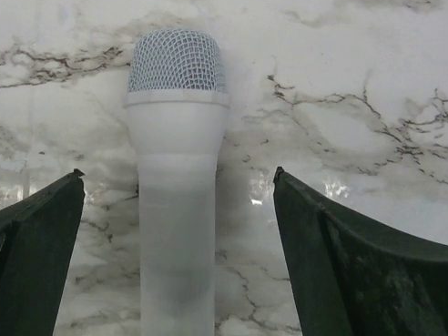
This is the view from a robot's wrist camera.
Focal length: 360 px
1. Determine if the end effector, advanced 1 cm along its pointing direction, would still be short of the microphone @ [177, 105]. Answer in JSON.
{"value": true}
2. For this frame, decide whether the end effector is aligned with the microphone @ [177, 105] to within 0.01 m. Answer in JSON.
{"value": false}
